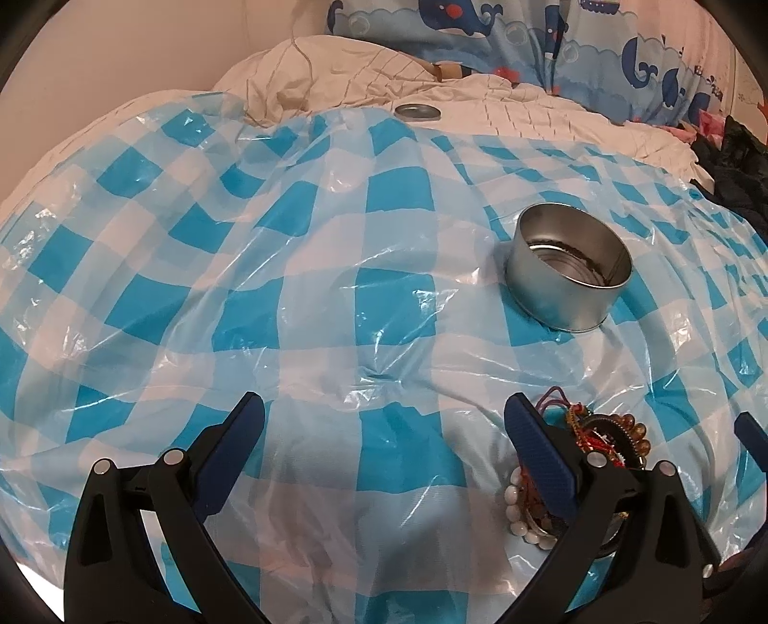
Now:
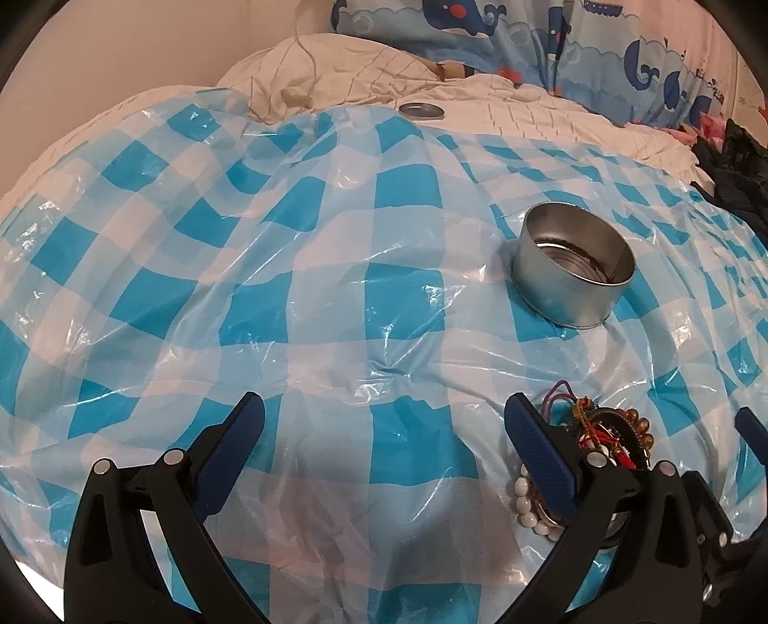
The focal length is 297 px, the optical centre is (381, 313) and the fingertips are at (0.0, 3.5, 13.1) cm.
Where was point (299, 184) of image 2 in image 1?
[292, 188]
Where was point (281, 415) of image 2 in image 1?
[270, 422]
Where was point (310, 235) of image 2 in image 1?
[302, 240]
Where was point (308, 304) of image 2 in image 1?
[301, 309]
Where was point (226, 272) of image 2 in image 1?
[220, 278]
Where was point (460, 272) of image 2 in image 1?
[453, 276]
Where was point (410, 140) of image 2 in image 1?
[403, 142]
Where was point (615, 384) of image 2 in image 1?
[611, 388]
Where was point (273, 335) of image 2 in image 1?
[266, 340]
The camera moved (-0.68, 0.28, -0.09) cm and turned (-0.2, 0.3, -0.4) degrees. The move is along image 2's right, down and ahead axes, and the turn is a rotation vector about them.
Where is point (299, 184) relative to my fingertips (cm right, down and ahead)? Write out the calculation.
Match in image 1: (292, 188)
Lens distortion: small
With the camera's turn undone = (292, 188) rotated by (0.2, -0.3, 0.4) degrees = (291, 186)
Disparity in x = 291 - 299 = -8 px, too small to triangulate
Depth by eye: about 25.1 cm
Right of the camera: about -7.6 cm
Down from the camera: about -12.1 cm
Offset = (right, down, depth) - fingertips = (-7.6, -12.1, 25.1) - (0.0, 3.5, 13.1) = (-7.6, -15.6, 12.0) cm
Between the fingers? no
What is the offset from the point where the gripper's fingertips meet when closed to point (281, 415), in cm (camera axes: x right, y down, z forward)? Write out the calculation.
Match in image 1: (270, 422)
Lens distortion: too large to triangulate
Depth by eye: about 14.8 cm
Right of the camera: about -5.5 cm
Down from the camera: about 5.6 cm
Offset = (right, down, depth) - fingertips = (-5.5, 5.6, 14.8) - (0.0, 3.5, 13.1) = (-5.5, 2.1, 1.7) cm
Between the fingers? no
